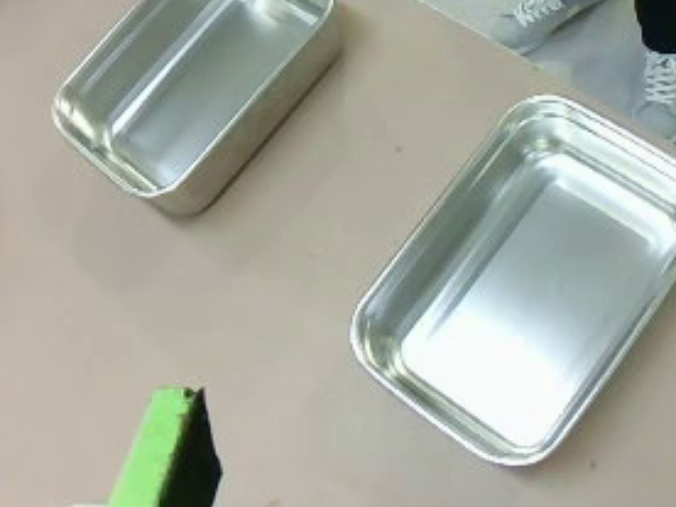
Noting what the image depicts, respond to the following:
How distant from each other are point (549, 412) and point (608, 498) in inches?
2.31

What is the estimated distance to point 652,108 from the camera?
4.611ft

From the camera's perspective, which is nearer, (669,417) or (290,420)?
(669,417)

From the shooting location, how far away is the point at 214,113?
1.949ft

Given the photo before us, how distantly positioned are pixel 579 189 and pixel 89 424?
0.338 m

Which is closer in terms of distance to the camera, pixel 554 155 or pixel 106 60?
pixel 554 155

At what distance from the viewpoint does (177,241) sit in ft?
1.875

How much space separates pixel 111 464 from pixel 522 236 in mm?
289

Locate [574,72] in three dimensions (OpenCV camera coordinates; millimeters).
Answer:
(426, -324, 1533)

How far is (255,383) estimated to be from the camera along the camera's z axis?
52.6 cm

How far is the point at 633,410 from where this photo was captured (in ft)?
1.517

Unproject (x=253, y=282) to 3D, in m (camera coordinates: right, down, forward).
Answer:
(-0.052, 0.019, 0.547)

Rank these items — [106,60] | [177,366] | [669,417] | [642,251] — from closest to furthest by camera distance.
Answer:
[669,417] < [642,251] < [177,366] < [106,60]

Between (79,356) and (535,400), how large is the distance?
29.0 cm

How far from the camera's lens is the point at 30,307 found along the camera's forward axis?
586 mm

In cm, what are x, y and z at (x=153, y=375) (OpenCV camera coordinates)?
(-11.6, 7.8, 54.5)

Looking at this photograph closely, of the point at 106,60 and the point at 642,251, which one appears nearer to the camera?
the point at 642,251

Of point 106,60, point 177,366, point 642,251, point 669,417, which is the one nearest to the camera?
point 669,417

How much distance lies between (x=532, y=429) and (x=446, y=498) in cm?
6.1

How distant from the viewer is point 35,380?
1.857 feet

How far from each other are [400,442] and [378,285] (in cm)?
9.4

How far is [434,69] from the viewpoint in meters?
0.561

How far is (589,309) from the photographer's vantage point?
0.488 metres
